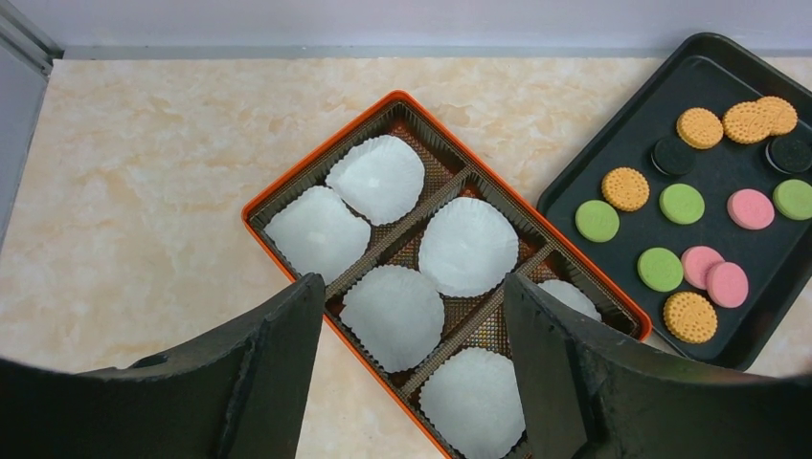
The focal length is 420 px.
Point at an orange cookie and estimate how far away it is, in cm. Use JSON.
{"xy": [745, 121], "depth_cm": 45.7}
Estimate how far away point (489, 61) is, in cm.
49.0
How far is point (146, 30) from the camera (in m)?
0.470
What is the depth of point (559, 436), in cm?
9.4
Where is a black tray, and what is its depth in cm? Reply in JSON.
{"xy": [711, 76], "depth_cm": 48.9}
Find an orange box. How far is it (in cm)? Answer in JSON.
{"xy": [461, 176], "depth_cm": 39.2}
